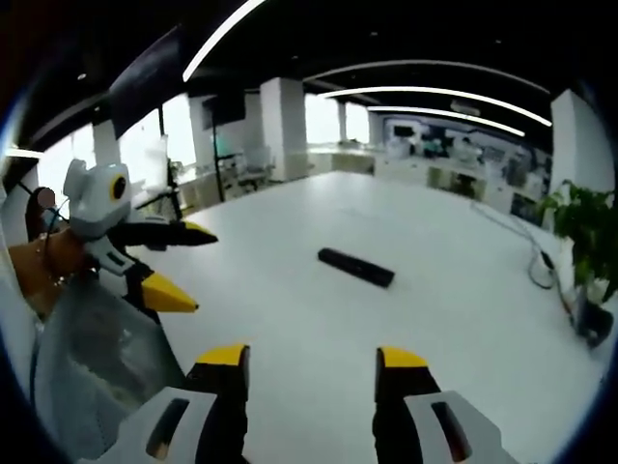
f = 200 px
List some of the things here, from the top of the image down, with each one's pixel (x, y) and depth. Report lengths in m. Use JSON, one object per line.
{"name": "black rectangular object", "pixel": [219, 110], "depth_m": 1.445}
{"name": "black monitor", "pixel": [398, 130], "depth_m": 4.149}
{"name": "black monitor", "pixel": [435, 131], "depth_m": 3.557}
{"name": "black rectangular object", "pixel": [374, 274], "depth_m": 0.335}

